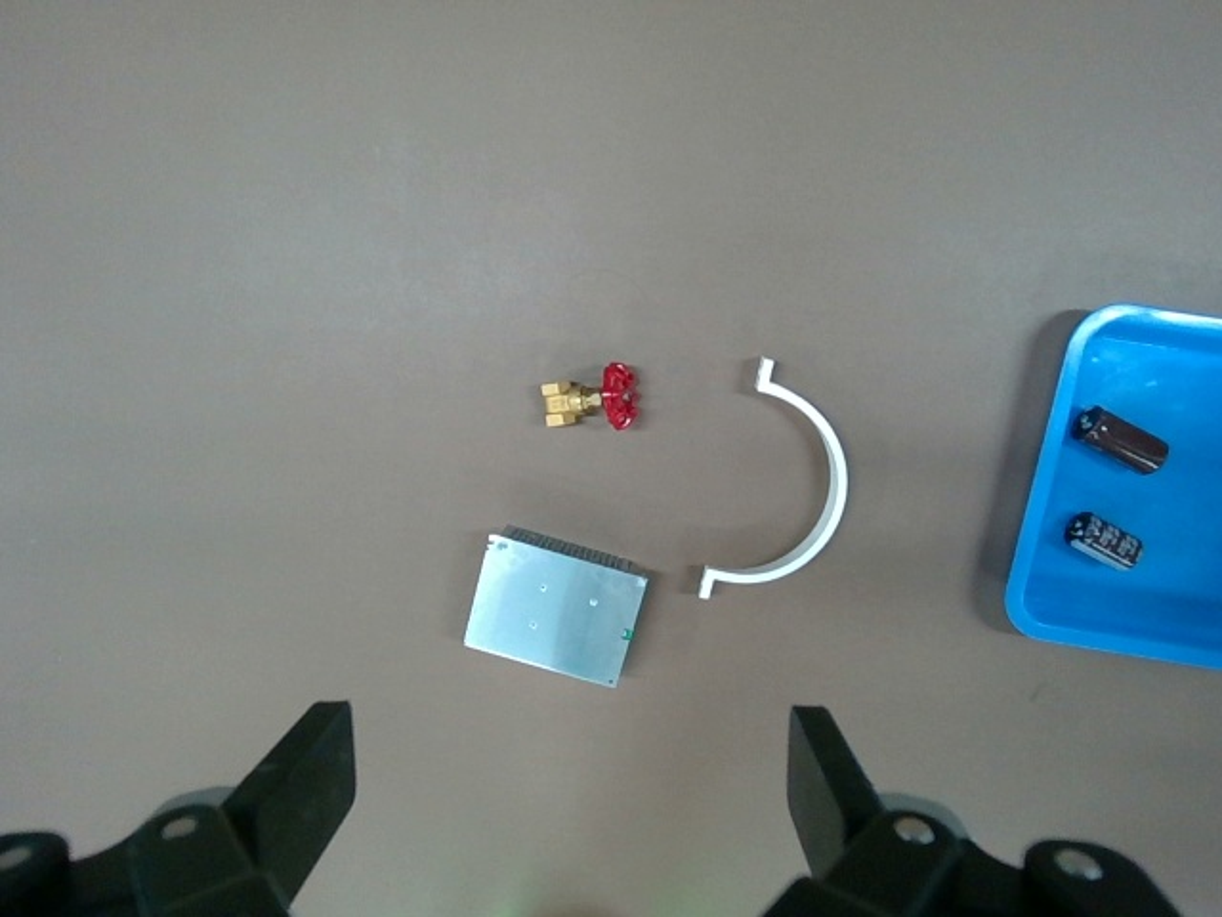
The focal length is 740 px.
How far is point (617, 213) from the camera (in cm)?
57.7
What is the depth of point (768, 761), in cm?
64.5
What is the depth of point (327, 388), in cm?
61.3
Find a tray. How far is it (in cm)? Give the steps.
Location: (1070, 595)
Endpoints: (1113, 306), (1113, 652)
Apparent size = 652 - 306 = 346 px
Real size ≈ 26.9 cm
Depth = focal length × real size / apparent size = 740 × 26.9 / 346 = 57.5 cm
